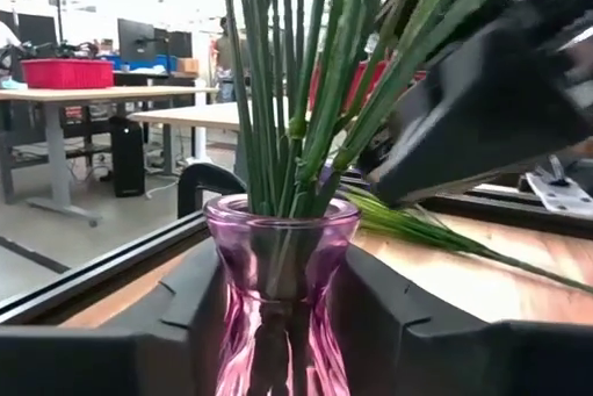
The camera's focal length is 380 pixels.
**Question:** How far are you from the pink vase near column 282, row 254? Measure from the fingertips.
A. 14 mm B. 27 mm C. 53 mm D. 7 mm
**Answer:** B. 27 mm

